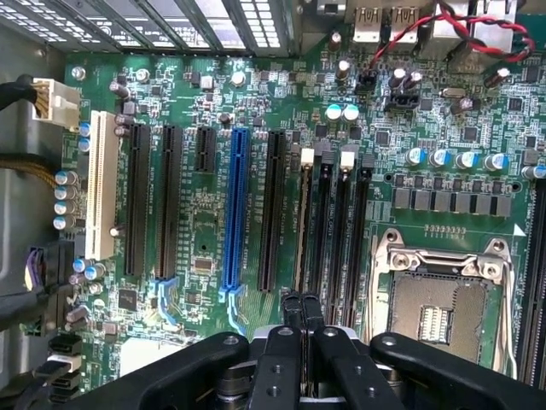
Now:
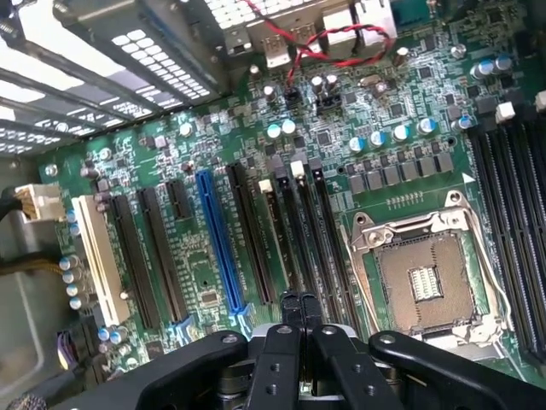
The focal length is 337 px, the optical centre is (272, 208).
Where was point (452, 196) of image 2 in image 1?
[495, 245]
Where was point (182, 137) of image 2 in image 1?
[231, 86]
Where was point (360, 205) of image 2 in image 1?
[396, 221]
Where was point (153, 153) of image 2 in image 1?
[195, 92]
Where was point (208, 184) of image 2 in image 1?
[244, 145]
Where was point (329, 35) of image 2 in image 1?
[436, 26]
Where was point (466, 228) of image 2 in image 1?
[498, 282]
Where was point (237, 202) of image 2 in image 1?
[268, 174]
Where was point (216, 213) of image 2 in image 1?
[242, 178]
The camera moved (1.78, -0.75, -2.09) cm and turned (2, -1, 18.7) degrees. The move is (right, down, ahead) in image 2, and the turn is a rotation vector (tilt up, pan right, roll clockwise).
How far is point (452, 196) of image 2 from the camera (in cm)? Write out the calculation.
Same point in image 1: (495, 245)
Lens distortion: small
Corrected for the turn = (495, 245) rotated by (-2, 1, -18.7) degrees = (506, 182)
Disparity in x = 506 − 452 = 54 px
Pixels from centre = 506 − 272 = 234 px
Depth = (focal length × move right − pixels from centre × move ahead) / disparity = (337 × 1.78 − 234 × (-2.09)) / 54 = (599.86 − (-489.06)) / 54 = 1088.92 / 54 = 20.2 cm
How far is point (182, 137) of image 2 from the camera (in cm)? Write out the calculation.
Same point in image 1: (231, 86)
Lens distortion: small
Corrected for the turn = (231, 86) rotated by (-2, 1, -18.7) degrees = (203, 118)
Disparity in x = 203 − 182 = 21 px
Pixels from centre = 203 − 272 = -69 px
Depth = (focal length × move right − pixels from centre × move ahead) / disparity = (337 × 1.78 − (-69) × (-2.09)) / 21 = (599.86 − 144.21) / 21 = 455.65 / 21 = 21.7 cm
